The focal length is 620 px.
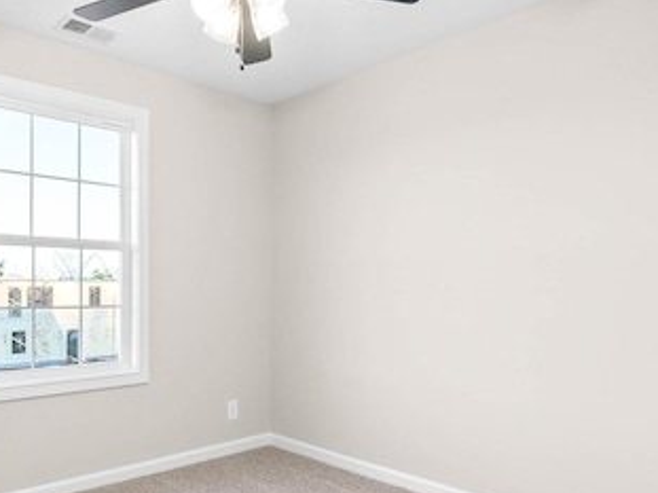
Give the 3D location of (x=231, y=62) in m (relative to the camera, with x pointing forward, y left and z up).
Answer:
(3.59, 0.58, 1.06)

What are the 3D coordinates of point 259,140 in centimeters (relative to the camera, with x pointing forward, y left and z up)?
(427, 50, 72)

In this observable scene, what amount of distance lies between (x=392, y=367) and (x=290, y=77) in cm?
185

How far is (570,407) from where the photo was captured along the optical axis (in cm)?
290

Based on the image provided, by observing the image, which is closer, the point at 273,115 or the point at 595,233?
the point at 595,233

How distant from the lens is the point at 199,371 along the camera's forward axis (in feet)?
12.5

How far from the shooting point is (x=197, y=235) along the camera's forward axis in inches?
151

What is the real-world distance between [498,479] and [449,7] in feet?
7.44

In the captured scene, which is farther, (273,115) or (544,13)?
(273,115)

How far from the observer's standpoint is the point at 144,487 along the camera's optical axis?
128 inches

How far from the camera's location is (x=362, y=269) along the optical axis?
3.75 metres

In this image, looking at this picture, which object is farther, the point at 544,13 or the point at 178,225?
the point at 178,225

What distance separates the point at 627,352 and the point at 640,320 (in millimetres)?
143

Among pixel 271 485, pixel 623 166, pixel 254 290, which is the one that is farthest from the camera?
pixel 254 290

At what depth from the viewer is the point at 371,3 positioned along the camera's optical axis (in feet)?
9.79

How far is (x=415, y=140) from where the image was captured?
3.54 meters

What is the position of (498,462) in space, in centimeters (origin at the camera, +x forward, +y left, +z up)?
(312, -80, -106)

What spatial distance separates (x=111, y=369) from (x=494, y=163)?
2330 millimetres

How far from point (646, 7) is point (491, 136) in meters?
0.78

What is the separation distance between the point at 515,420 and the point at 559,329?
19.4 inches

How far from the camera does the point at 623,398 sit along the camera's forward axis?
2.75 metres

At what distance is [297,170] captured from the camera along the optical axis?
418cm

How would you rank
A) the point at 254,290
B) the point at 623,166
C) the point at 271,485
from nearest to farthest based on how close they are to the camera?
the point at 623,166 < the point at 271,485 < the point at 254,290
